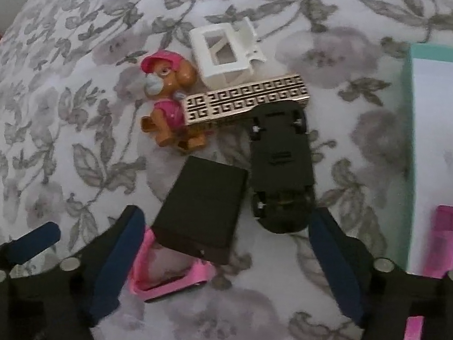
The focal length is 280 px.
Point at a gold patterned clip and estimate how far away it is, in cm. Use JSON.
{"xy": [246, 99], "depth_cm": 16.9}
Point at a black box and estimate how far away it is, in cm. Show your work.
Position in the image: (203, 209)
Edge pixels: (165, 200), (238, 218)
Apparent size = √((238 − 165)² + (218 − 200)²) = 75 px
Real size ≈ 4.0 cm
Distance = focal length × real size / apparent size = 280 × 4.0 / 75 = 14.9 cm
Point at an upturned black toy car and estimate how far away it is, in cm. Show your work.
Position in the image: (281, 174)
Edge pixels: (273, 102), (287, 233)
Apparent size = √((287 − 273)² + (233 − 102)²) = 132 px
Real size ≈ 7.5 cm
Distance = focal length × real size / apparent size = 280 × 7.5 / 132 = 15.9 cm
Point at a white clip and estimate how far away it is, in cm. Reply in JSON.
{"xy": [223, 58], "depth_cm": 18.9}
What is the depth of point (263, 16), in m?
0.219
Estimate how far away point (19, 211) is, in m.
0.245
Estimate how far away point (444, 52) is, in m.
0.128
